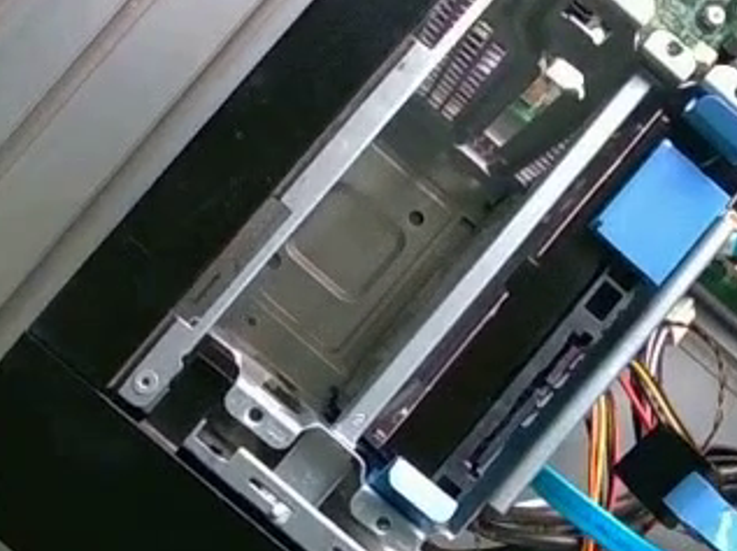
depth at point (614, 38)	21.8 cm
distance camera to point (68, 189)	35.1 cm
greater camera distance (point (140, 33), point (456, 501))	point (140, 33)
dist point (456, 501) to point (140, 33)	23.8 cm
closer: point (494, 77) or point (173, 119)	point (494, 77)
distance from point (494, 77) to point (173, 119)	13.6 cm
